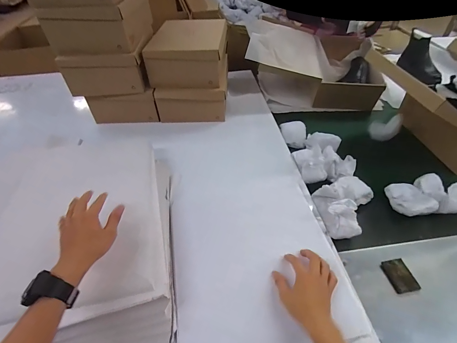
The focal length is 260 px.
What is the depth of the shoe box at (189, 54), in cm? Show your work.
Edges: (142, 53), (226, 53)
Real size ≈ 31.0 cm
Apparent size = 226 - 142 = 84 px
Distance from the camera = focal length * real size / apparent size = 260 * 31.0 / 84 = 96.0 cm
